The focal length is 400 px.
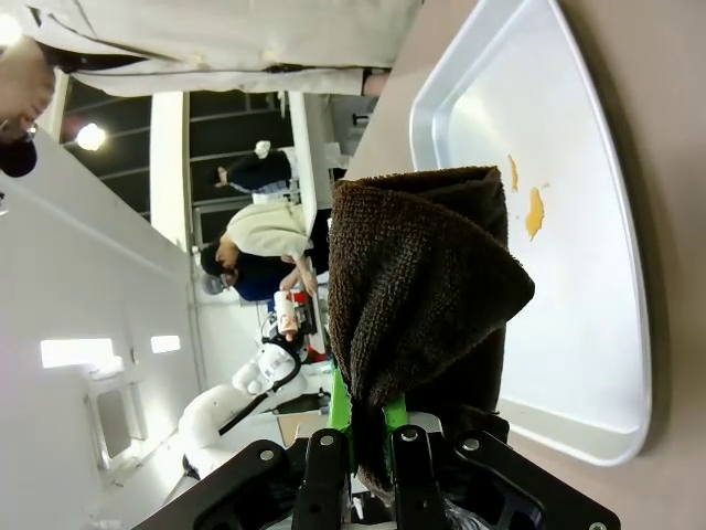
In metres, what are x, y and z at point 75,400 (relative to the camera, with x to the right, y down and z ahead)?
(-1.836, 0.848, 2.130)

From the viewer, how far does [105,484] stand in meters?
2.147

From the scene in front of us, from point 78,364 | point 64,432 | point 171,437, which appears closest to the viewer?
point 64,432

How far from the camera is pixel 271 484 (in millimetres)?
99

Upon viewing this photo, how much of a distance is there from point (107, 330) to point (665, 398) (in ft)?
11.370

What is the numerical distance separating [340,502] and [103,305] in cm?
345.4

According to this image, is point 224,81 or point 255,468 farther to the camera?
point 224,81

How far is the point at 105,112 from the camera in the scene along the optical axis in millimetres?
5363

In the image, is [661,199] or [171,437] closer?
[661,199]

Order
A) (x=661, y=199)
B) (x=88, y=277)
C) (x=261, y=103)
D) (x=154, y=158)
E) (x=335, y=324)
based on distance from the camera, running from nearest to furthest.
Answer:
(x=335, y=324) < (x=661, y=199) < (x=88, y=277) < (x=154, y=158) < (x=261, y=103)

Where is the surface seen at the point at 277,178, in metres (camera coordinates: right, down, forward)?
(-0.810, -1.006, 4.209)

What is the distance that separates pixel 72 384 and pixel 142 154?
14.669ft

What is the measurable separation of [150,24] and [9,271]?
2.042 meters

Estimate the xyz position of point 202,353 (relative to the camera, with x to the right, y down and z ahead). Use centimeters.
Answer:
(-220.9, 120.0, 557.0)

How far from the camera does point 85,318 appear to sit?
2.522 metres

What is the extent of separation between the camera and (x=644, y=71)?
163mm

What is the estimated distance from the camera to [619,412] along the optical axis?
21.7cm

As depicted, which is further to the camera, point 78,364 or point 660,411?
point 78,364

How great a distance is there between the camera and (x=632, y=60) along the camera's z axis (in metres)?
0.170

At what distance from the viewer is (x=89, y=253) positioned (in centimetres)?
273.6

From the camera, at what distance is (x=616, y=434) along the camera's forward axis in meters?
0.216

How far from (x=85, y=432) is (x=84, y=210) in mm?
1694

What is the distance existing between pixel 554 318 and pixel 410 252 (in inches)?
9.03
